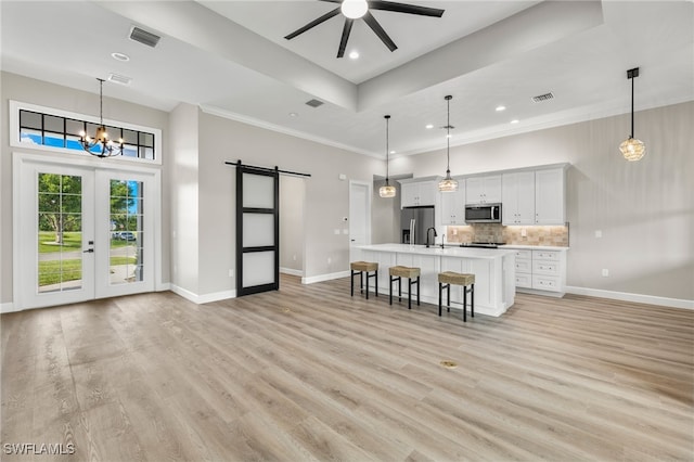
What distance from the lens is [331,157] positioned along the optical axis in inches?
279

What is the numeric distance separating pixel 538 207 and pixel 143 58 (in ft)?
22.0

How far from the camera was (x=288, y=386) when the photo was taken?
8.00 ft

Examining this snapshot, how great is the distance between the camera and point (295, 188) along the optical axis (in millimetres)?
8164

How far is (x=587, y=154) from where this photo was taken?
541cm

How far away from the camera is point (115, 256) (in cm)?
535

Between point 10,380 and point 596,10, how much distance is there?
6293 mm

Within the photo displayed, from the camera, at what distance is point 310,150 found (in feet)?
21.7

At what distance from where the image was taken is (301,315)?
4348mm

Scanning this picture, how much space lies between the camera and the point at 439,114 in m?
5.30

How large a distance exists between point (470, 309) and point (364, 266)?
71.6 inches

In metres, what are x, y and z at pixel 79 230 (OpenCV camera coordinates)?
(-4.49, -0.01, 4.98)

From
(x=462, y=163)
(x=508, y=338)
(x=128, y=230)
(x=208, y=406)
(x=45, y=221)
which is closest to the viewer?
(x=208, y=406)

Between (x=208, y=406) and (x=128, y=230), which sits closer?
(x=208, y=406)

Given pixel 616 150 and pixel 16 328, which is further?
pixel 616 150

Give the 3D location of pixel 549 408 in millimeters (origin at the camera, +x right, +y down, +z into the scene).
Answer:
(1450, 1272, 2125)

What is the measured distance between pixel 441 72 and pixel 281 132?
3.34 metres

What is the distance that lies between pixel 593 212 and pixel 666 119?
169 cm

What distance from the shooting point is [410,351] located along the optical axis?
10.1 feet

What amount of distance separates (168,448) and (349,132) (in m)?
5.86

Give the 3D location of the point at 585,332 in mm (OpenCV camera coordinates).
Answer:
(2887, 1230, 3594)

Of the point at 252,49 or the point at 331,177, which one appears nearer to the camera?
the point at 252,49

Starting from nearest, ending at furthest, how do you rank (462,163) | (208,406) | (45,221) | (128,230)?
(208,406), (45,221), (128,230), (462,163)
